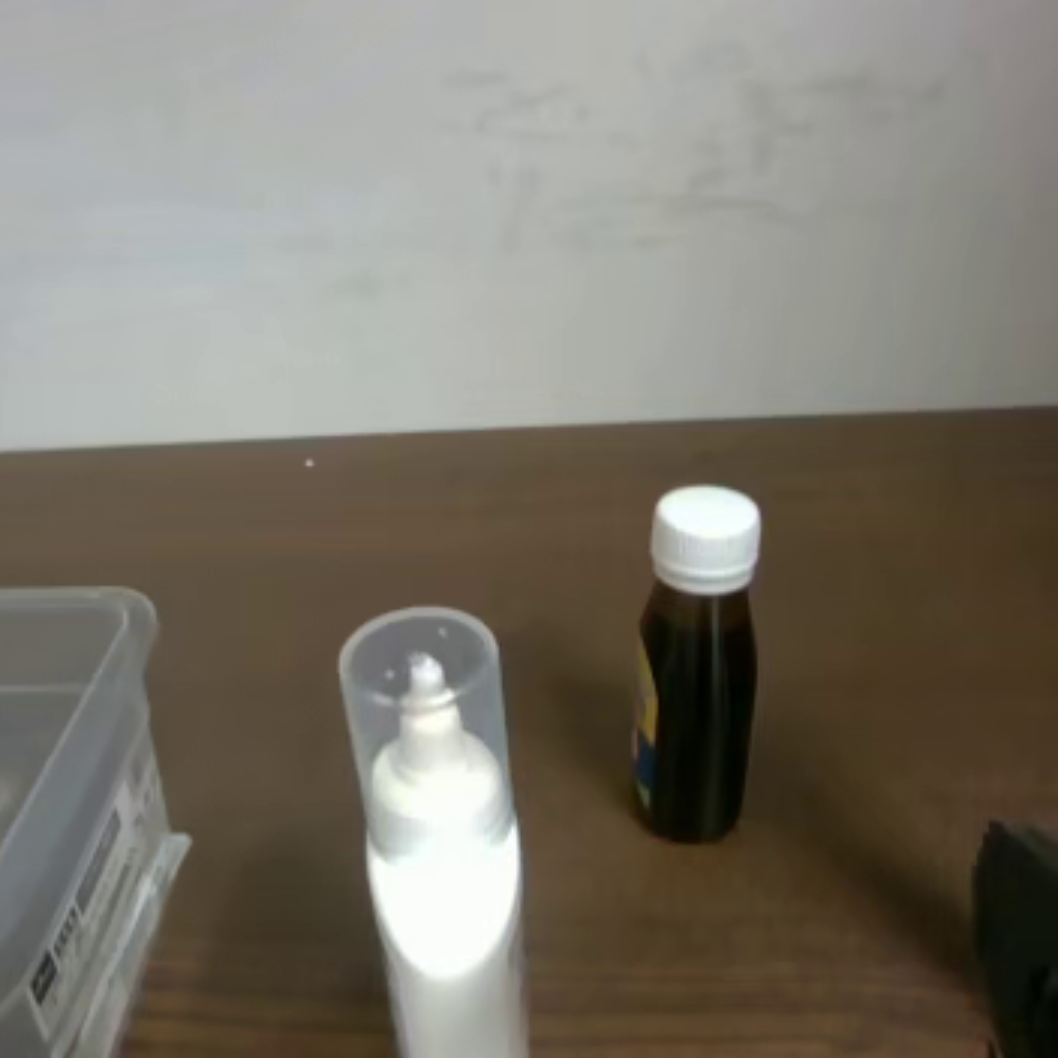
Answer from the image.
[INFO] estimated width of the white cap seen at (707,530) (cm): 2.9
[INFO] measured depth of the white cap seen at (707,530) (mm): 274
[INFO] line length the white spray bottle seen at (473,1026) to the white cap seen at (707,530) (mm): 145
